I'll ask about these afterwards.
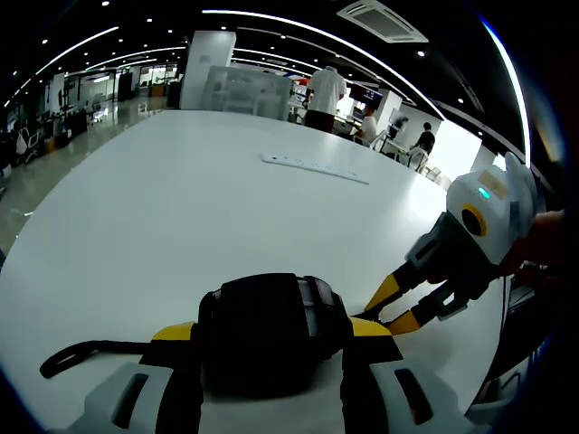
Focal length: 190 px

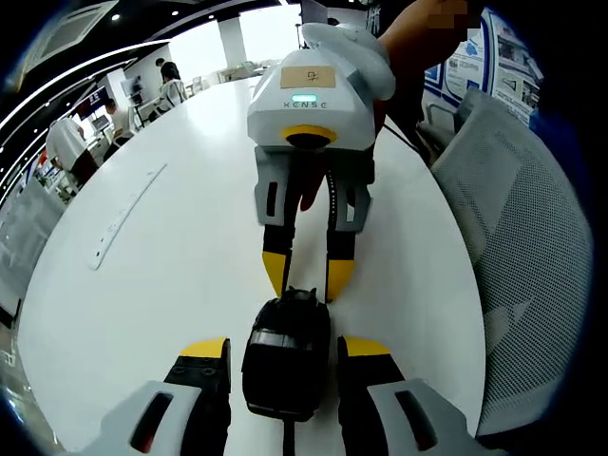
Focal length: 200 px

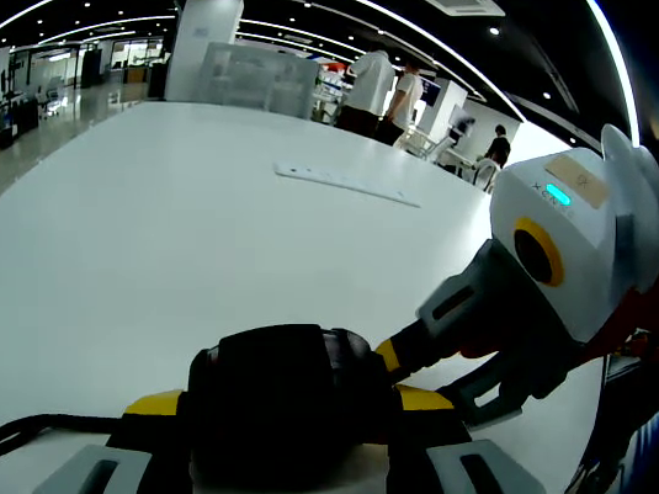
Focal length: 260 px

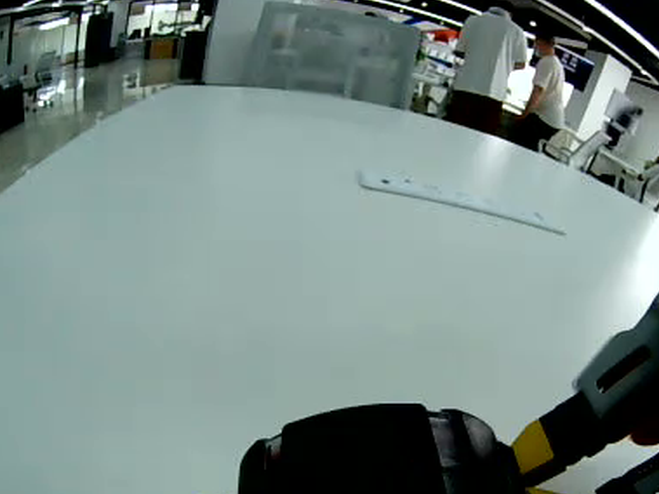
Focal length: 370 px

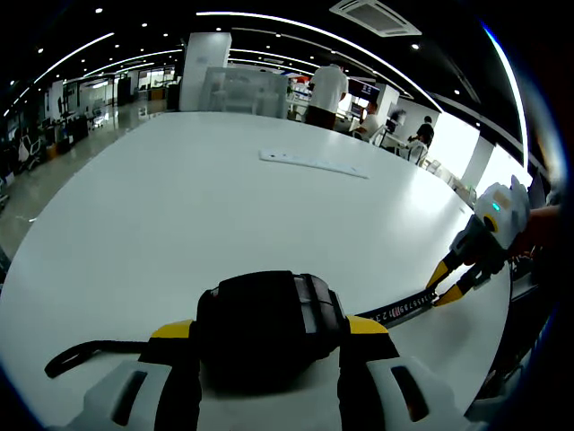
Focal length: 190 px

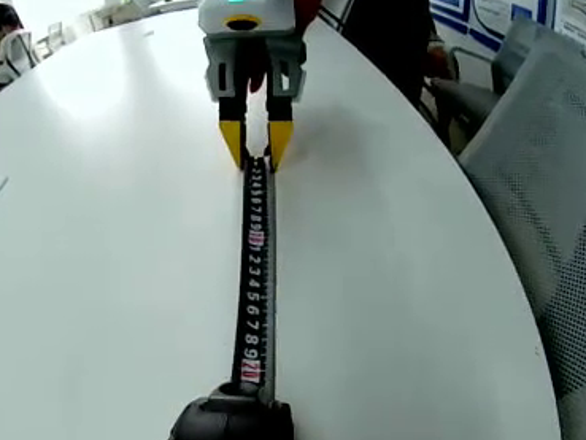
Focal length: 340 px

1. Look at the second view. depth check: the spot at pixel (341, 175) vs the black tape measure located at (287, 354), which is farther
The spot at pixel (341, 175)
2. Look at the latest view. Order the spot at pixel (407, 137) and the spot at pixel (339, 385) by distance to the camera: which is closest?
The spot at pixel (339, 385)
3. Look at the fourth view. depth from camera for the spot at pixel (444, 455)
Roughly 6.9 centimeters
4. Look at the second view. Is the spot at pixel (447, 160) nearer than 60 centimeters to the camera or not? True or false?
True
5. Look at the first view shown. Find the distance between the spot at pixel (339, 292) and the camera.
Roughly 18.7 centimeters
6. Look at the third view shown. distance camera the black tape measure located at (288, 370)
Roughly 6.9 centimeters
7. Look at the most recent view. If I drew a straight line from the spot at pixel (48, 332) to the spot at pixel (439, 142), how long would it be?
Roughly 44.2 centimeters
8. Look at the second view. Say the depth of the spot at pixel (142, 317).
Roughly 17.7 centimeters
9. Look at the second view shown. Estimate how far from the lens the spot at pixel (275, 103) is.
Roughly 7.7 centimeters
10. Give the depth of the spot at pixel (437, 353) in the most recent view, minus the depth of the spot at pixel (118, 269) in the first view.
5.4 centimeters
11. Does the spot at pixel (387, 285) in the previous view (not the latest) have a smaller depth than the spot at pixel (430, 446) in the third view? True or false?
False
